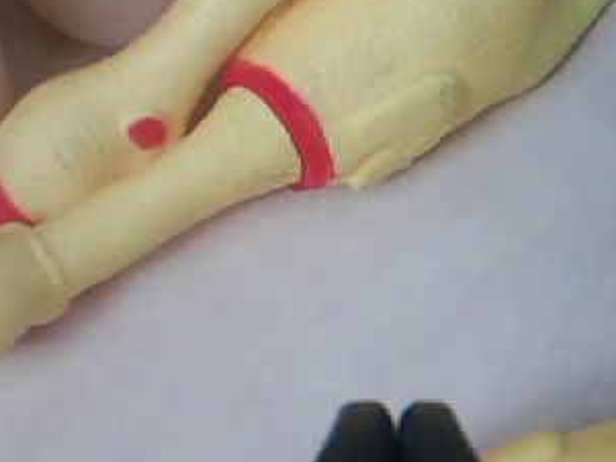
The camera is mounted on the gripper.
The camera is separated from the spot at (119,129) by 337 millimetres.
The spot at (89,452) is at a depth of 334 millimetres.
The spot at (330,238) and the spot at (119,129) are 85 millimetres apart.
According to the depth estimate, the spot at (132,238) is 321 millimetres from the camera.
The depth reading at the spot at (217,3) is 327 millimetres.
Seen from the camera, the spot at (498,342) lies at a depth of 354 millimetres.
